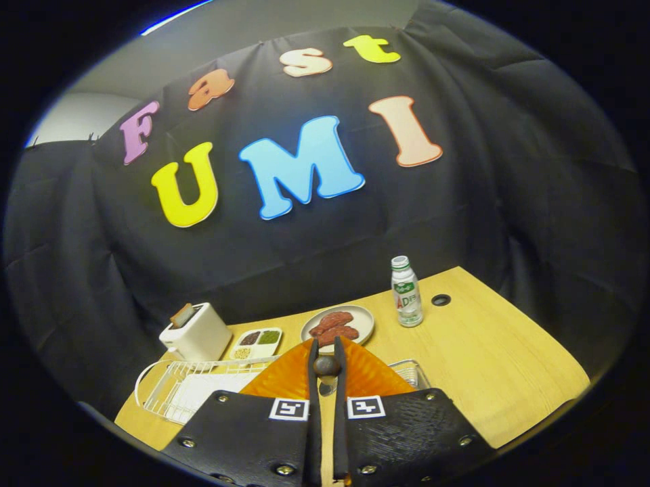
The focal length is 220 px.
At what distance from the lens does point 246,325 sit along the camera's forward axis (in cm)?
73.3

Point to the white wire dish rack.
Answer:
(176, 392)

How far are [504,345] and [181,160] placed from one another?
1.139 m

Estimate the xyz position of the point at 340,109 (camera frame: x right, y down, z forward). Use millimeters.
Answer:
(47, -502, 599)

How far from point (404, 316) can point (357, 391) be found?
0.439 m

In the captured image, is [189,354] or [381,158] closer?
[189,354]

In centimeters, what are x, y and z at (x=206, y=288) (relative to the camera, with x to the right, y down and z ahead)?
(-46.6, 19.8, 76.9)

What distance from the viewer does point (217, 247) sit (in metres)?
0.731

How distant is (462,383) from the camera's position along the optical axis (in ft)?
0.823

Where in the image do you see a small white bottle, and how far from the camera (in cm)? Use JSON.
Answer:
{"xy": [407, 293], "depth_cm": 43.9}

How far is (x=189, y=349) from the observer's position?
1.488 feet

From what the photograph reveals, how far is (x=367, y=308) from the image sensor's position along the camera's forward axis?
2.074 ft

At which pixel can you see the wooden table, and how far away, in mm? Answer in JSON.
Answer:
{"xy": [498, 366], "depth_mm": 242}

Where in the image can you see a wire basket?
[412, 373]

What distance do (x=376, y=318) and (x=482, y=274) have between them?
1.659 feet

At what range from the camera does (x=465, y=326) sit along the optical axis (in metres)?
0.398

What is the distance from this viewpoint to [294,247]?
72.2 centimetres

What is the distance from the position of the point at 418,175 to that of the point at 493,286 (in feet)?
1.985

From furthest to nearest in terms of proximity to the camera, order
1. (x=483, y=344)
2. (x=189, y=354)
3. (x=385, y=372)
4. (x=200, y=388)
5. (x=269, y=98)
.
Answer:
(x=269, y=98), (x=189, y=354), (x=200, y=388), (x=483, y=344), (x=385, y=372)

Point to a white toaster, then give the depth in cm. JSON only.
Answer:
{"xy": [197, 333], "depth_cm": 50.6}

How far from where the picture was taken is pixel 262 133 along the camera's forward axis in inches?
24.86

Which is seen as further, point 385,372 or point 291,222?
point 291,222

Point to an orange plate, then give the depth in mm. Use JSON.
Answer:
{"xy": [286, 379], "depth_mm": 86}
